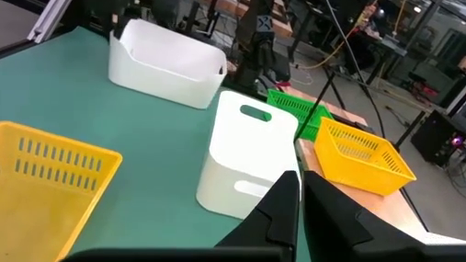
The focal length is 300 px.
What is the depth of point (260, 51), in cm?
63.0
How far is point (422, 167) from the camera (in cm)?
300.7
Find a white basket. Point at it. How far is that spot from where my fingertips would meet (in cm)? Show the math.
Where the fingertips would meet: at (306, 187), depth ≈ 10.9 cm
White basket: at (164, 53), depth ≈ 58.2 cm
Ahead = object depth - fingertip depth = 58.2 - 10.9 = 47.3 cm
Right of the fingertips ≈ -23.1 cm
Down from the fingertips ≈ -18.0 cm
Distance = sqrt(ahead^2 + right^2 + down^2) = sqrt(47.3^2 + (-23.1)^2 + (-18.0)^2) = 55.6 cm
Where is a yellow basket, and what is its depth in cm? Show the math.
Location: (362, 162)
Edge pixels: (314, 144), (412, 180)
Size in the image = sqrt((412 - 314)^2 + (180 - 144)^2) = 104 px
Actual size ≈ 16.4 cm
Distance from the camera = focal length * actual size / size in the image = 300 * 16.4 / 104 = 47.3 cm
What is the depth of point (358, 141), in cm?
55.5
